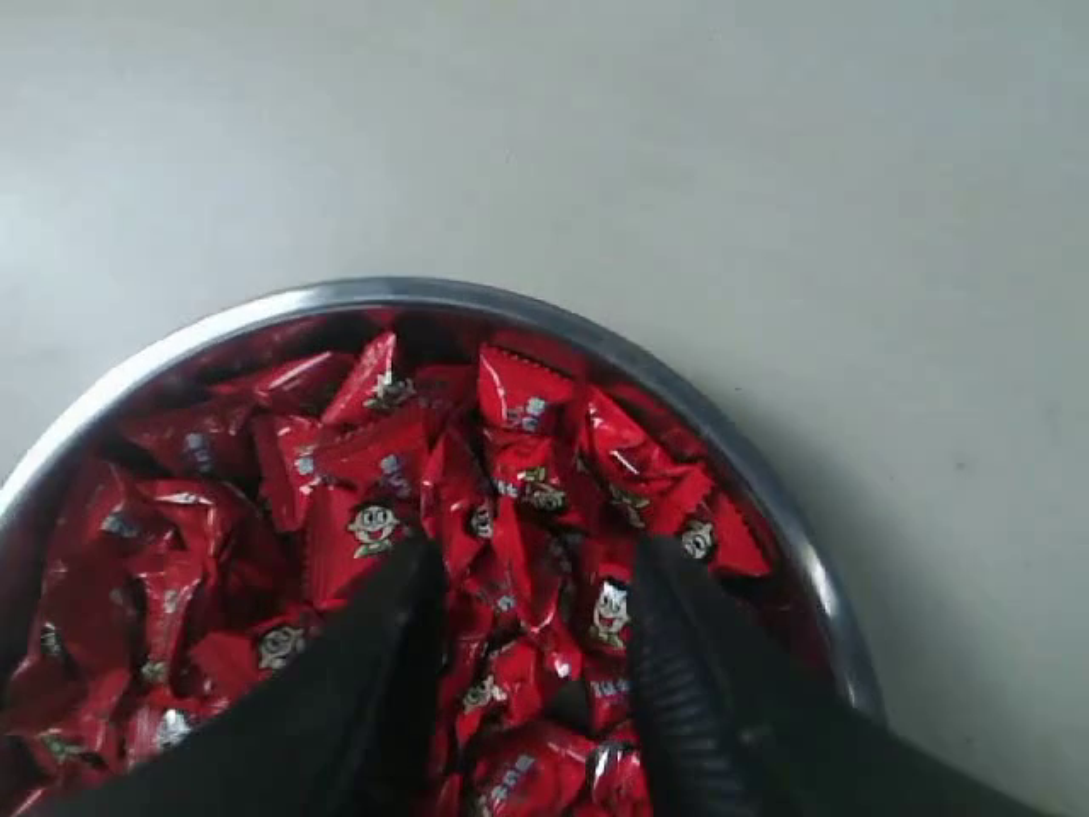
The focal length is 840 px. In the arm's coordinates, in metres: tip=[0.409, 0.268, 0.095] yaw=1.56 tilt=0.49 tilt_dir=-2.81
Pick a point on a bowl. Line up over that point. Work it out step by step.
Bowl: at (324, 315)
Spot straight below the gripper: (592, 540)
Offset right in the image: about -0.071 m
Offset up in the image: about 0.055 m
Image right, in the arm's axes = (cos(yaw), sin(yaw)) = (cos(1.56), sin(1.56)) = (0.011, 1.000)
Image up, in the arm's axes = (-sin(yaw), cos(yaw)) = (-1.000, 0.011)
Move = offset right * image right + offset up * image up = -0.071 * (0.011, 1.000) + 0.055 * (-1.000, 0.011) = (-0.056, -0.070) m
Target = tip + move = (0.409, 0.268) + (-0.056, -0.070) = (0.353, 0.198) m
Distance to move = sqrt((-0.056)^2 + (-0.070)^2) = 0.090 m
Lined up to begin with (within 0.02 m)? 0.090 >= 0.02, so no
